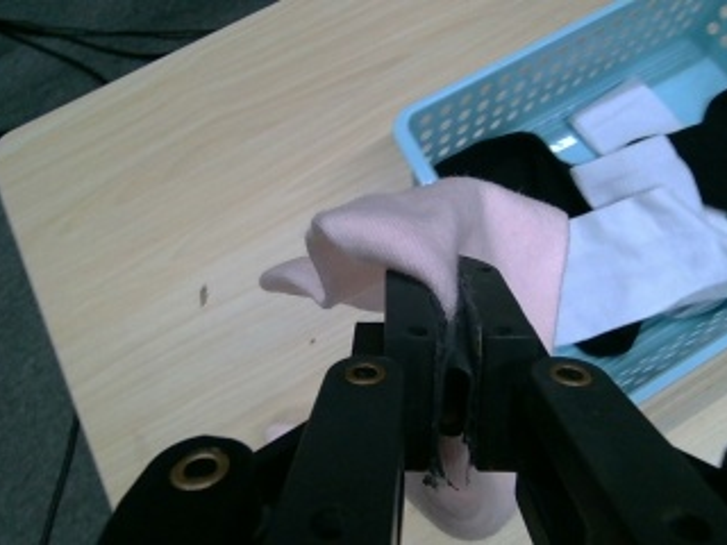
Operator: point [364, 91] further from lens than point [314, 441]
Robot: Yep.
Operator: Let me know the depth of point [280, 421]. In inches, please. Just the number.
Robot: 13.2
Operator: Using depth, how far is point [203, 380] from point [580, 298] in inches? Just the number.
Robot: 10.3
